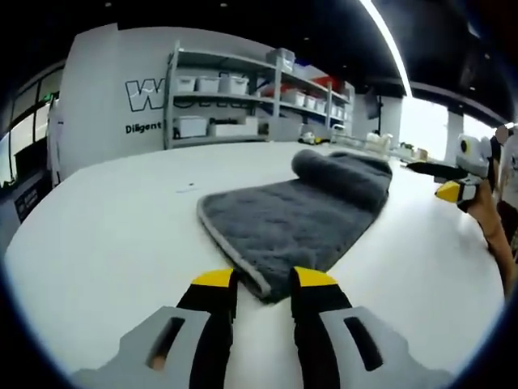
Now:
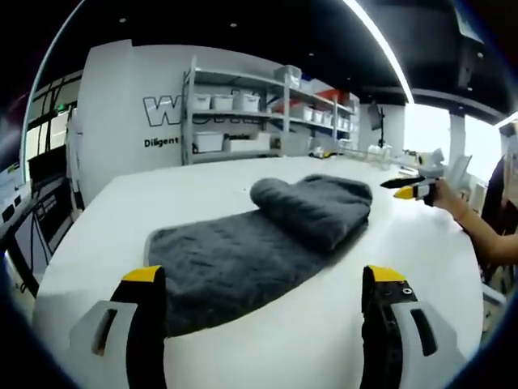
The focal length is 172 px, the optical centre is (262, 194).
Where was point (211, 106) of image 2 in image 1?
[196, 88]
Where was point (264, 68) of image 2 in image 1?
[254, 50]
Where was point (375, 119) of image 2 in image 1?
[373, 108]
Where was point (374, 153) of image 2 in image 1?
[373, 142]
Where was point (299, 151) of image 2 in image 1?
[288, 136]
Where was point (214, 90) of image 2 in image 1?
[200, 72]
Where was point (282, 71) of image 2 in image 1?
[274, 54]
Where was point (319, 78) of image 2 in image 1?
[313, 64]
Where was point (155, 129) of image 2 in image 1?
[137, 114]
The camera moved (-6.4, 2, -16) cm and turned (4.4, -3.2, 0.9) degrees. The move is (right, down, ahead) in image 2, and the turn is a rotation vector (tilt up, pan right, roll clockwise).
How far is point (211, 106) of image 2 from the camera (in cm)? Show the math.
In image 1: (196, 88)
Lens distortion: too large to triangulate
Depth by eye: about 207.3 cm
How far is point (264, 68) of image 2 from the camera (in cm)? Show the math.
In image 1: (254, 50)
Lens distortion: too large to triangulate
Depth by eye: about 273.4 cm
